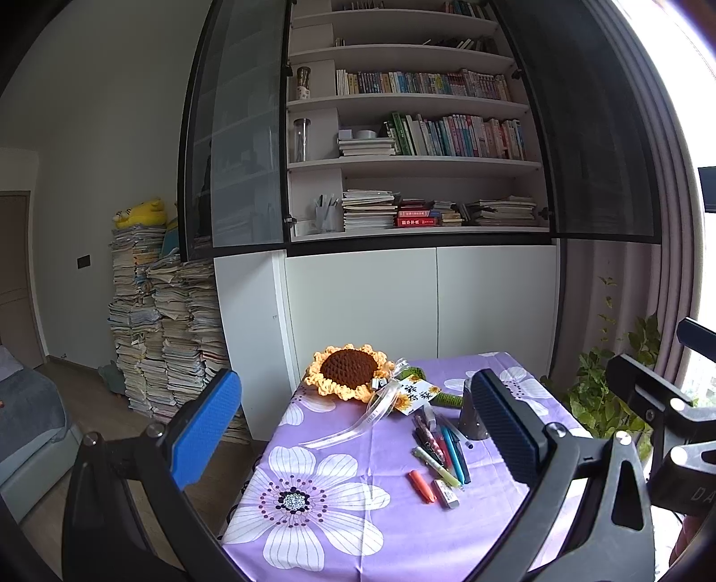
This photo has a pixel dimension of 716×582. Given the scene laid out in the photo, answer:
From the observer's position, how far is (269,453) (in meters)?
0.40

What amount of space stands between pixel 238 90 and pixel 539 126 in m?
1.10

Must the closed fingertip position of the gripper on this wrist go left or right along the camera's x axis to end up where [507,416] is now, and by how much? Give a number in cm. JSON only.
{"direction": "right", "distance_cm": 5.0}

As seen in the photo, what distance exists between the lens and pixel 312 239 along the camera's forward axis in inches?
36.36

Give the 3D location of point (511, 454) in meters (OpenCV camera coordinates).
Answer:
(0.051, 0.054, 0.070)

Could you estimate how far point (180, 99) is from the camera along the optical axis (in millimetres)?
1097

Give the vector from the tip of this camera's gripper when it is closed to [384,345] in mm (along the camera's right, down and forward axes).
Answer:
(90, 155, 837)

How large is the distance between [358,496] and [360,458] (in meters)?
0.09

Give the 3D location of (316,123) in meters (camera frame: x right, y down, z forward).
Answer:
(-0.167, -0.653, 0.908)

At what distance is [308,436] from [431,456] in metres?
0.22

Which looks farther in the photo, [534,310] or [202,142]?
[534,310]

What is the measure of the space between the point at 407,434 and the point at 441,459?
95mm

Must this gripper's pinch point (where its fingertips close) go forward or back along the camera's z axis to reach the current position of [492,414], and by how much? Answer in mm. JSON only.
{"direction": "back", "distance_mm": 44}

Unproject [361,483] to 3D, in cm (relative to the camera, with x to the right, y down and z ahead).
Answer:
(0.3, 28.1, 33.4)

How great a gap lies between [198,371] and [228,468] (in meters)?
0.46

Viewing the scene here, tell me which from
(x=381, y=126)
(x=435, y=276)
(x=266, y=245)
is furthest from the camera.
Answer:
(x=381, y=126)

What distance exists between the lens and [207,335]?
1.01 metres

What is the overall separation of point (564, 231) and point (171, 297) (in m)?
1.64

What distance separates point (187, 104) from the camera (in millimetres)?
370

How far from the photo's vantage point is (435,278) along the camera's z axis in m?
0.92

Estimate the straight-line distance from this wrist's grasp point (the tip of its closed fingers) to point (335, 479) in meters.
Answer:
0.33

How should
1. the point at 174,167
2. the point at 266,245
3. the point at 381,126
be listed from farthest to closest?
the point at 174,167 → the point at 381,126 → the point at 266,245

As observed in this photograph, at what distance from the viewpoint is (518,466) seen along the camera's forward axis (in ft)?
0.21

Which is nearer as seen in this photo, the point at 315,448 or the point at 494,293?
the point at 315,448

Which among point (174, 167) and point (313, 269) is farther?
point (174, 167)

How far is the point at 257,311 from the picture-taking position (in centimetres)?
89.6

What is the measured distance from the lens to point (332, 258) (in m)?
0.92
